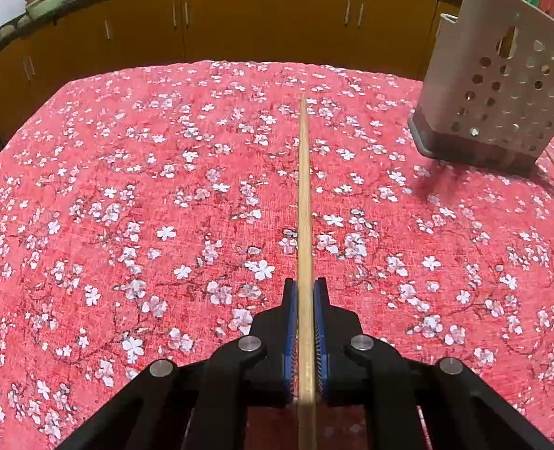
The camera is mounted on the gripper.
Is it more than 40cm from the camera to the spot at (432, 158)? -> no
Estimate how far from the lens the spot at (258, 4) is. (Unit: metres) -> 0.945m
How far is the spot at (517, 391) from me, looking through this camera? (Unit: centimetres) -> 8.9cm
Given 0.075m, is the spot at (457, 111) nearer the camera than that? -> no
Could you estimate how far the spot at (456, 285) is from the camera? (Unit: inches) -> 5.1in
